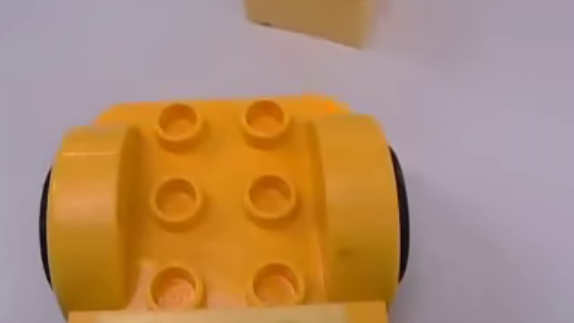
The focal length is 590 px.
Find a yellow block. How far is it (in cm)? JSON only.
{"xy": [195, 202], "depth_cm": 9.7}
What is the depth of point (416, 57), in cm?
14.1
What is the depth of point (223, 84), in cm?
14.4
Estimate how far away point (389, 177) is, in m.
0.088
